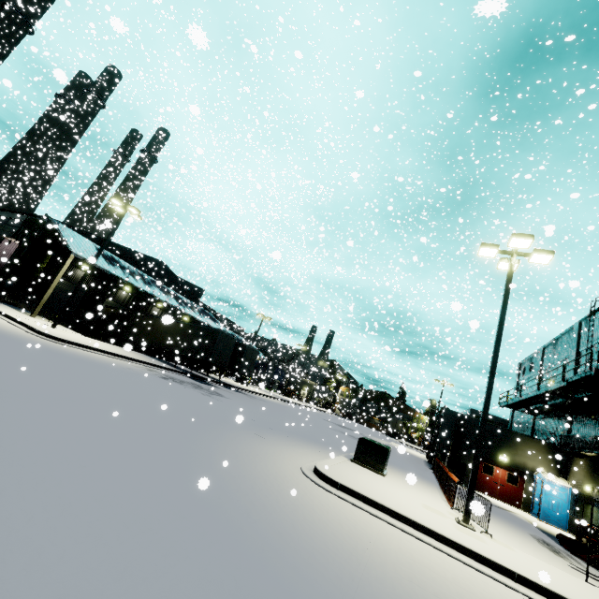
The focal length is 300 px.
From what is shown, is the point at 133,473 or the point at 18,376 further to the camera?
the point at 18,376

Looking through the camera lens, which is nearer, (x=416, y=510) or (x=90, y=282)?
(x=416, y=510)

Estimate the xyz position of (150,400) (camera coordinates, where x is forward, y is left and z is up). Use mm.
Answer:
(11078, 5522, -3722)

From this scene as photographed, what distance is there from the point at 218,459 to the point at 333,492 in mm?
3327

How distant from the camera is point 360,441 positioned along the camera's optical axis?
1316 centimetres

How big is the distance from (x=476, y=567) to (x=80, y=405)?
1005cm

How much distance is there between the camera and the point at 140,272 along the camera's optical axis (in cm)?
3406

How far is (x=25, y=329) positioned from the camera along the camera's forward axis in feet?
52.1

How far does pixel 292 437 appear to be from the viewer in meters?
15.1

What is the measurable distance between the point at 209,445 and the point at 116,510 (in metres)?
4.61

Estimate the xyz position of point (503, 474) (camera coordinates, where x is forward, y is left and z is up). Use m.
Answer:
(22.36, -15.20, -13.10)

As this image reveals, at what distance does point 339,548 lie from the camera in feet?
17.1

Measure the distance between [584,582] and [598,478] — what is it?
1384 centimetres

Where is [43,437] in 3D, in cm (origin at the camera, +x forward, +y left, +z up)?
(507, 433, -234)

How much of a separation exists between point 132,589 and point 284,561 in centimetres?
215

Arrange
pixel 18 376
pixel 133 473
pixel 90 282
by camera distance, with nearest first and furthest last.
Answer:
pixel 133 473 → pixel 18 376 → pixel 90 282

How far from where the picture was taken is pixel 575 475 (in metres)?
20.0

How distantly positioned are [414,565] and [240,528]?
3.63 metres

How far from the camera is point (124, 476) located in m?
4.80

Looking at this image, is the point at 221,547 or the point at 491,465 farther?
the point at 491,465

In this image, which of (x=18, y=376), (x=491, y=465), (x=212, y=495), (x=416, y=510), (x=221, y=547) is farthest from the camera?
(x=491, y=465)

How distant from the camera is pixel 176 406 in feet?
38.4

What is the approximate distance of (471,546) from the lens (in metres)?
7.26
